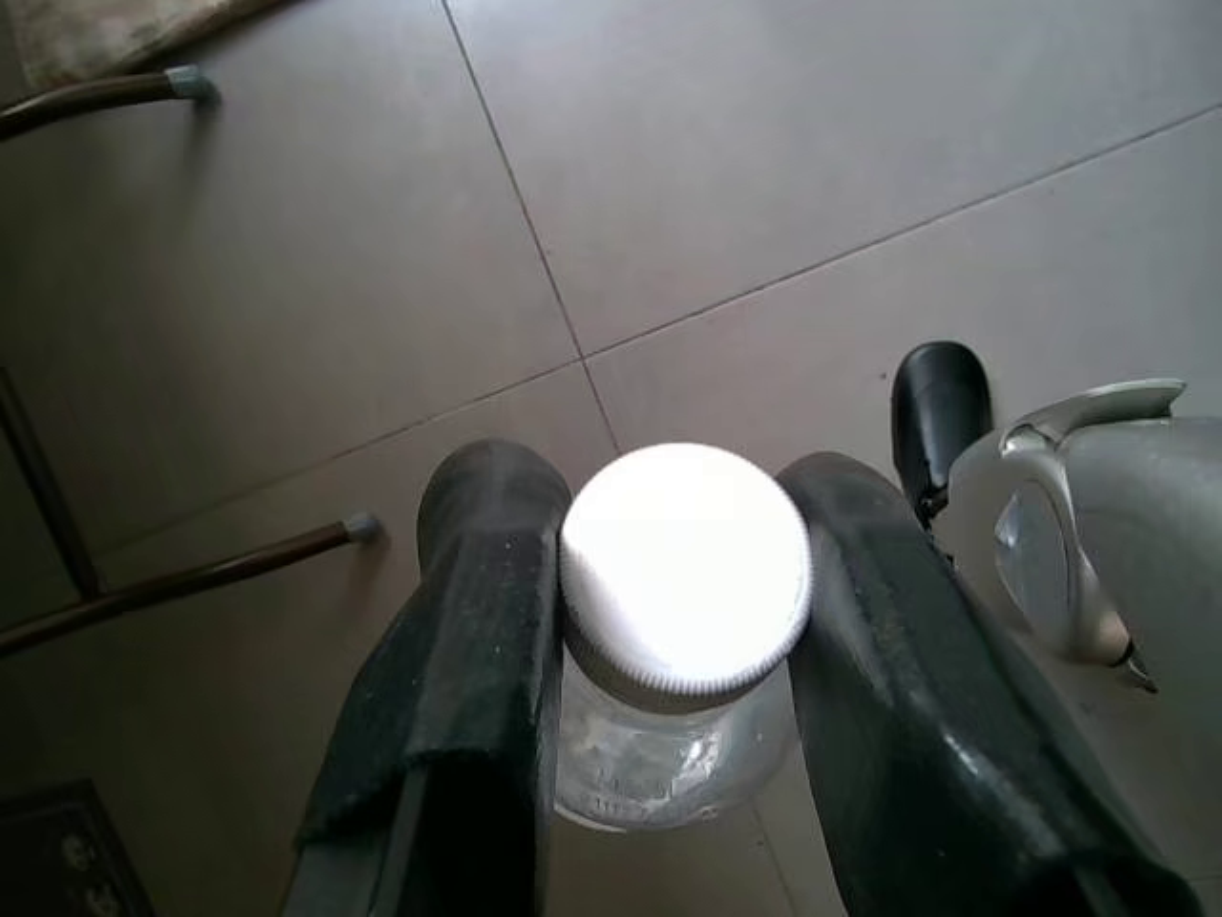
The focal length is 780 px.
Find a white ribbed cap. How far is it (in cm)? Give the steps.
Location: (684, 545)
Edges: (687, 444), (687, 696)
Apparent span = 696 - 444 = 252 px
Actual span ≈ 2.7 cm
Distance from the camera = focal length × actual span / apparent span = 780 × 2.7 / 252 = 8.4 cm
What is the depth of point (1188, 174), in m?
0.570
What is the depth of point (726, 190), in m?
0.623
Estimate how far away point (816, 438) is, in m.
0.644
